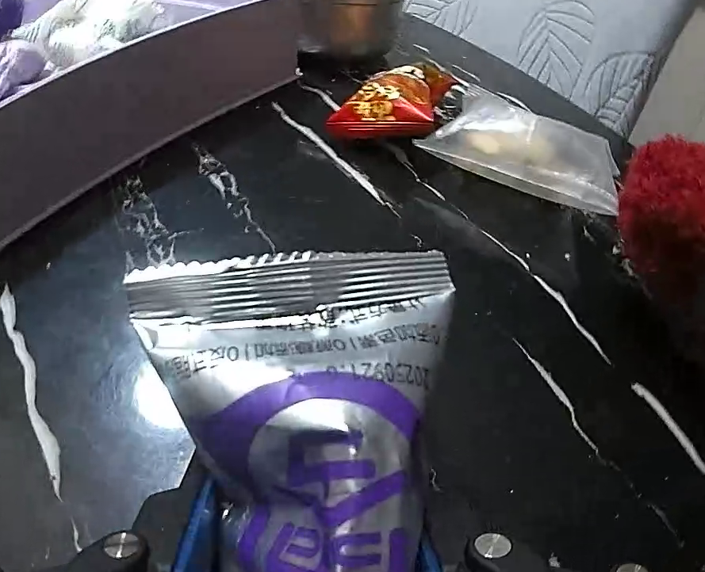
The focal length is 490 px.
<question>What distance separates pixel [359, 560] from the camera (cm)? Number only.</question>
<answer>6.6</answer>
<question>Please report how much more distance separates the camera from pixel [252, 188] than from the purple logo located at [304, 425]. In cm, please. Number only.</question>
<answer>12.6</answer>
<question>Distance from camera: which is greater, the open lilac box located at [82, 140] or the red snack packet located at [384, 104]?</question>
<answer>red snack packet</answer>
